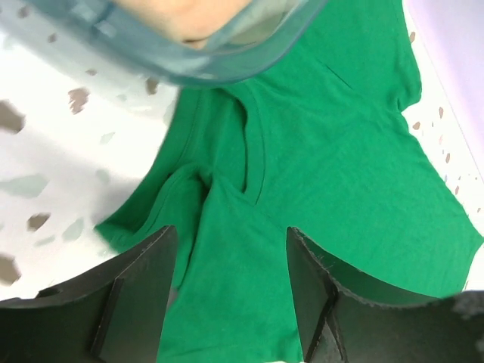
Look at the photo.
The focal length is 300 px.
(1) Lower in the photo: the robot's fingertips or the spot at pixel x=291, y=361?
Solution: the spot at pixel x=291, y=361
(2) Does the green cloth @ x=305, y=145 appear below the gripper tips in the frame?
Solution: no
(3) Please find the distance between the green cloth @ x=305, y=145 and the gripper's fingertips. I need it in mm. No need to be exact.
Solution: 172 mm
